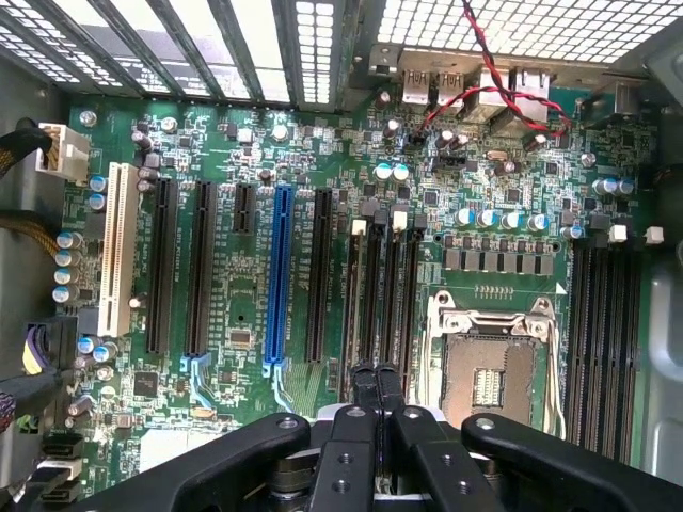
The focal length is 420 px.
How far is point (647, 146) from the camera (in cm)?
23.3
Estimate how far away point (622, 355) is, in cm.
22.9
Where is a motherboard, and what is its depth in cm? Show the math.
Pixel: (285, 248)
Edges: (55, 296), (575, 282)
Size in pixels = √((575 - 55)² + (296 - 282)²) = 520 px
Actual size ≈ 27.3 cm
Distance from the camera = focal length · actual size / size in pixels = 420 · 27.3 / 520 = 22.1 cm
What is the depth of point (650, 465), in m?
0.226
